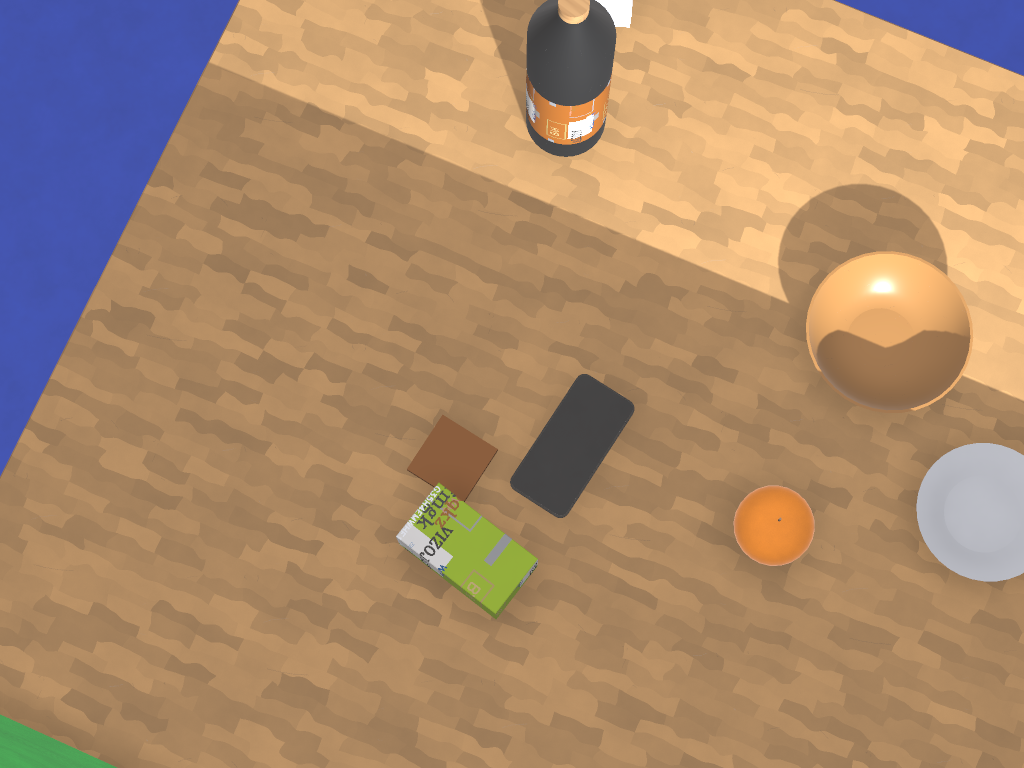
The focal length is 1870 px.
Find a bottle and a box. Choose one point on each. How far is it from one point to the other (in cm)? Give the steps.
Bottle: at (568, 75), depth ≈ 182.9 cm
Box: at (467, 550), depth ≈ 190.1 cm
Difference across the image ≈ 48.1 cm
Depth difference = 190.1 - 182.9 = 7.2 cm
Straight-line distance = √(difference across the image² + depth difference²) = √(48.1² + 7.2²) = 48.6 cm
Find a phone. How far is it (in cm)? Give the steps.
Position in the image: (572, 445)
Edge pixels: (535, 502), (609, 388)
Size in pixels = √((609 - 535)² + (502 - 388)²) = 136 px
Real size ≈ 14.5 cm
Depth = focal length × real size / size in pixels = 1870 × 14.5 / 136 = 199.4 cm
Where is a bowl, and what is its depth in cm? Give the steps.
Position in the image: (889, 332)
Edge pixels: (806, 332), (972, 332)
Size in pixels = 972 - 806 = 166 px
Real size ≈ 17.3 cm
Depth = focal length × real size / size in pixels = 1870 × 17.3 / 166 = 194.9 cm
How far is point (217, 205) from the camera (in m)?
2.05
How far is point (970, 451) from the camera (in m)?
1.97
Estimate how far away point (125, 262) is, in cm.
203.4
